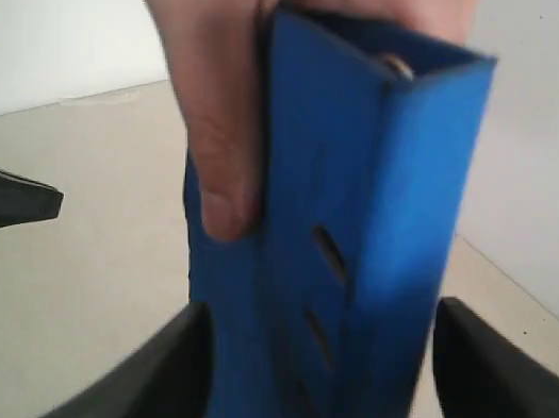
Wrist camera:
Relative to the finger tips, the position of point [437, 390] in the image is lower.
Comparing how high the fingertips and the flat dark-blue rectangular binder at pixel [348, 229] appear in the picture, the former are lower.
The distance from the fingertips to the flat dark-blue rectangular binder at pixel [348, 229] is 4.9 centimeters.
